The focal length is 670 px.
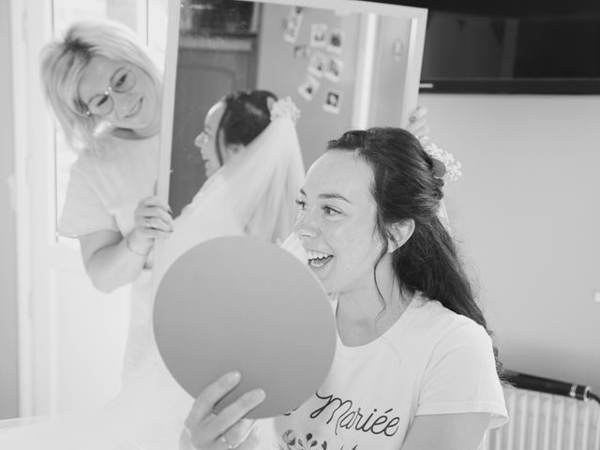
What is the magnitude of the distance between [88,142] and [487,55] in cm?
122

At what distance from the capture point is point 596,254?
207cm

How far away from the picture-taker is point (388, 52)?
164 centimetres

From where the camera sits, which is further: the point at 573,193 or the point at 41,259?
the point at 41,259

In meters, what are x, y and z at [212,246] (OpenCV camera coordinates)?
(-0.11, 0.03, 0.83)

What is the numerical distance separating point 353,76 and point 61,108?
2.85 ft

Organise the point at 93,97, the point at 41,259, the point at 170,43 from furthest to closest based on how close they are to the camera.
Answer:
the point at 41,259 → the point at 93,97 → the point at 170,43

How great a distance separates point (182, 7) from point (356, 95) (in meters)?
0.47

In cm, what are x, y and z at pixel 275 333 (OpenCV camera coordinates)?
(-3, 13, 83)

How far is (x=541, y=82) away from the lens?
1963 millimetres

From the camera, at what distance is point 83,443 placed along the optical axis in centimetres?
150

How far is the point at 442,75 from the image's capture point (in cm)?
212

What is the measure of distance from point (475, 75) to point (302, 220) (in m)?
1.15

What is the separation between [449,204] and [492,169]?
0.61ft

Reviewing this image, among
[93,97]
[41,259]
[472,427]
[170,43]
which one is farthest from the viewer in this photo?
[41,259]

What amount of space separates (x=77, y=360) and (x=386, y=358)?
7.05 ft

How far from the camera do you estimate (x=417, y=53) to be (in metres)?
1.65

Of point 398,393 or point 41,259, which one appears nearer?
point 398,393

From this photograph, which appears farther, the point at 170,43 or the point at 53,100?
the point at 53,100

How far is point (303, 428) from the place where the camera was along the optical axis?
1.19 metres

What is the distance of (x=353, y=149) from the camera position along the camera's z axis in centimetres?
120

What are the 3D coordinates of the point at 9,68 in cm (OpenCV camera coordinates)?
(-121, -65, 277)

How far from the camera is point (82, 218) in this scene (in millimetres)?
1854
